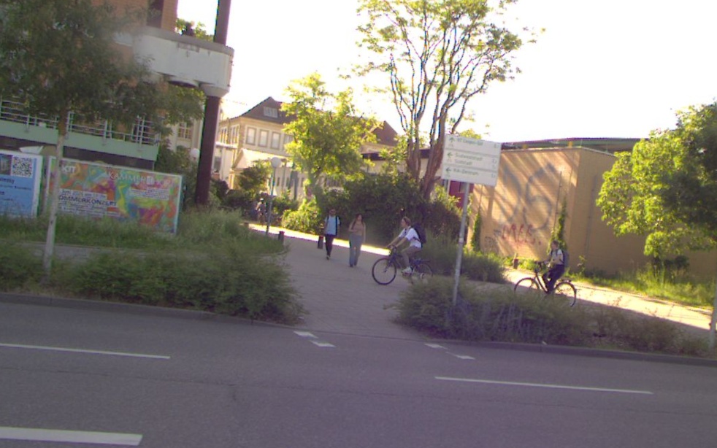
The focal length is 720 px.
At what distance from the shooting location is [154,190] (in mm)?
21224

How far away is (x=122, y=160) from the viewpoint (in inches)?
853

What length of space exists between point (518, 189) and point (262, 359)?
28596 millimetres

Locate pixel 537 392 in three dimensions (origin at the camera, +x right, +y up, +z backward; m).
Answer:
(2.11, -1.91, -8.25)

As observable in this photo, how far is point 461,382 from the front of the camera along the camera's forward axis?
841cm

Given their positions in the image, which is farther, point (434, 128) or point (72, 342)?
point (434, 128)

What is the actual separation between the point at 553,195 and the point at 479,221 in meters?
5.92

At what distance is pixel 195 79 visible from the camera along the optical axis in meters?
28.1

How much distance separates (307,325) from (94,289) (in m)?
3.19

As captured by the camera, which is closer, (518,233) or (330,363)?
(330,363)

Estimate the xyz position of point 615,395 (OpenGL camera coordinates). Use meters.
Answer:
(3.21, -2.06, -8.58)

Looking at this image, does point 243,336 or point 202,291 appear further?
point 202,291

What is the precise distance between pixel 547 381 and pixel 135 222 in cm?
1463

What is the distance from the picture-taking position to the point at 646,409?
7.95 m

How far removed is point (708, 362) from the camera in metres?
12.6

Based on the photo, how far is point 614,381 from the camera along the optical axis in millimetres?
9782

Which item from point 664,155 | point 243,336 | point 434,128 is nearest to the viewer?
point 243,336

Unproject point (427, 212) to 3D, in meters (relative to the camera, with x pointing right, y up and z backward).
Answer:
(4.49, 0.68, -45.71)

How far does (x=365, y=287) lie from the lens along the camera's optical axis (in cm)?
1735

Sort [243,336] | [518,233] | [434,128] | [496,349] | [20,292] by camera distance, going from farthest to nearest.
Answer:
[434,128] → [518,233] → [496,349] → [20,292] → [243,336]

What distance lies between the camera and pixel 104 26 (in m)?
11.1

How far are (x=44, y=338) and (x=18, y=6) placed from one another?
528 cm

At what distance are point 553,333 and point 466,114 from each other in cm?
3594
